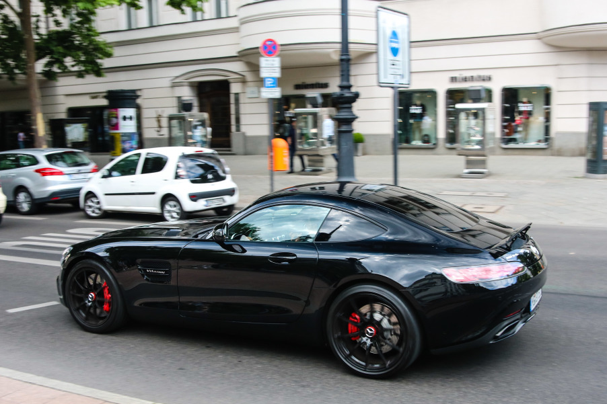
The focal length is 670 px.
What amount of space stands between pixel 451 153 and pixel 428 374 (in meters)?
20.4

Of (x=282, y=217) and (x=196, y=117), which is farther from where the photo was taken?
(x=196, y=117)

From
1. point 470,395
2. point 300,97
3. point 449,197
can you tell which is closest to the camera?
point 470,395

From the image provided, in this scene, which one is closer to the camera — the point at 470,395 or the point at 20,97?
the point at 470,395

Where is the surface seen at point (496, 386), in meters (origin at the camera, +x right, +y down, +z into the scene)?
(1.36, 1.30, 4.65)

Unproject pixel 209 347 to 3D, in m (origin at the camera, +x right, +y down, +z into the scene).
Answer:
(-0.81, 1.26, 5.75)

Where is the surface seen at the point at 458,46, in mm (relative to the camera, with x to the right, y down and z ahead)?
(5563, -5563, 24035)

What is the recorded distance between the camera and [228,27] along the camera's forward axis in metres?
27.7

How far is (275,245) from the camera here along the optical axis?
17.3 feet

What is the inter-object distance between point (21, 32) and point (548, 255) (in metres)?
20.1

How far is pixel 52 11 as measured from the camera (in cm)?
2138

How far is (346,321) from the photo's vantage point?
4.93 meters

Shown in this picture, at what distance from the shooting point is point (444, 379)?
484cm

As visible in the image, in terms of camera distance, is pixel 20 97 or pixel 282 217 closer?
pixel 282 217

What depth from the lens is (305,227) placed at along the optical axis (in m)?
5.27

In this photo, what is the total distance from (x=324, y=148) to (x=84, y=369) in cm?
1551

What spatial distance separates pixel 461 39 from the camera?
23.9m

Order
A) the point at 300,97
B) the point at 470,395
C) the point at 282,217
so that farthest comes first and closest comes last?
1. the point at 300,97
2. the point at 282,217
3. the point at 470,395

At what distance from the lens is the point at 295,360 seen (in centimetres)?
536

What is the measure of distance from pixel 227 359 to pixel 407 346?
1.57 m

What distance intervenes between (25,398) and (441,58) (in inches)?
865

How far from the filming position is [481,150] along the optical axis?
18076mm

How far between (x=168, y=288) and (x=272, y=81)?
8.63 metres
